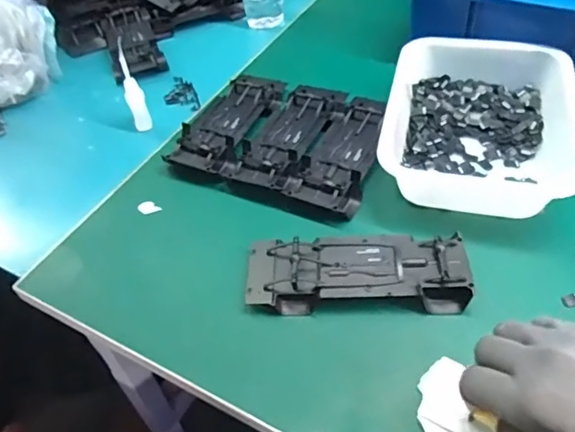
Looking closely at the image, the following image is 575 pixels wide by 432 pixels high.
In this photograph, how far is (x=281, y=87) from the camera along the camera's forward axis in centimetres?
68.1

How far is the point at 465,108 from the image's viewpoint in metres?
0.61

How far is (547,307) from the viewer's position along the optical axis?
0.45 m

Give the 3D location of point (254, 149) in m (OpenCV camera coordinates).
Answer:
(-0.037, -0.074, 0.583)

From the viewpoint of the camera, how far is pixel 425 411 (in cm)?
39.5

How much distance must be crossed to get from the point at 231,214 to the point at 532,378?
1.105 ft

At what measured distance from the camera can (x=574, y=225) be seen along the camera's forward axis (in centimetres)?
50.2

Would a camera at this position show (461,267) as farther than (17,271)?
No

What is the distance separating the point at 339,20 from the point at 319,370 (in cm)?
57.7

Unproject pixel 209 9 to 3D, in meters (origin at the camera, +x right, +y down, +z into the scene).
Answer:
(-0.129, -0.340, 0.863)

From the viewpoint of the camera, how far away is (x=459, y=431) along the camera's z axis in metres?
0.38

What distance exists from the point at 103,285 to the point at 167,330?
85mm

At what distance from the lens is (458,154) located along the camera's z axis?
1.910 ft

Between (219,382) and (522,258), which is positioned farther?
(522,258)

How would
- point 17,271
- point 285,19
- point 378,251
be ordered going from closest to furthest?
point 378,251 < point 17,271 < point 285,19

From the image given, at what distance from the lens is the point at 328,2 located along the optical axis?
83.8cm

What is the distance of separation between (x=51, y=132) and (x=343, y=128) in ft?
1.27

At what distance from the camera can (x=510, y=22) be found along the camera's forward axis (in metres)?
0.60

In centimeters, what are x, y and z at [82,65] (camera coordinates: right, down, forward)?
(-31.3, -22.9, 80.1)

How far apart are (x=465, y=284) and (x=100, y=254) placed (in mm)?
355

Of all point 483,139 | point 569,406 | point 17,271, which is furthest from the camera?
point 483,139

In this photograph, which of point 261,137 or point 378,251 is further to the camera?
point 261,137
